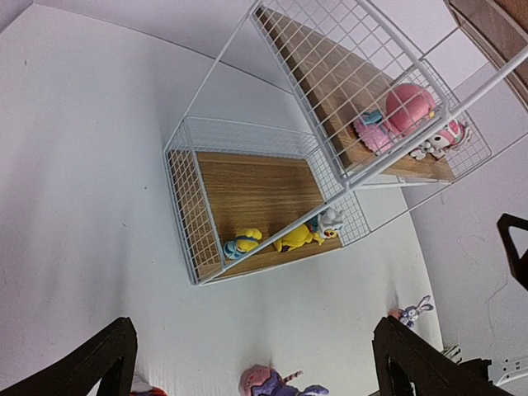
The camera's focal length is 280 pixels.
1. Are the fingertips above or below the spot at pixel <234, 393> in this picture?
above
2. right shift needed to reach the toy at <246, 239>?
no
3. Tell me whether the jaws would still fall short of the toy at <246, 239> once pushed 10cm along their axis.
yes
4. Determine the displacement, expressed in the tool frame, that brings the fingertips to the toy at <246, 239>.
1.2cm to the left, 10.2cm down, 21.1cm forward
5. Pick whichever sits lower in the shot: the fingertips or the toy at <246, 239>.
the fingertips
